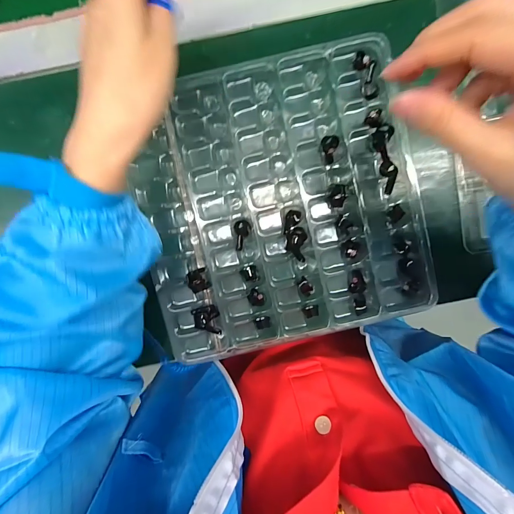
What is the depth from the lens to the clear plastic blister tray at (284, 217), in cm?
28.7
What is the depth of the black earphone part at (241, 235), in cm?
29.5
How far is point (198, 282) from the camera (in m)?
0.280
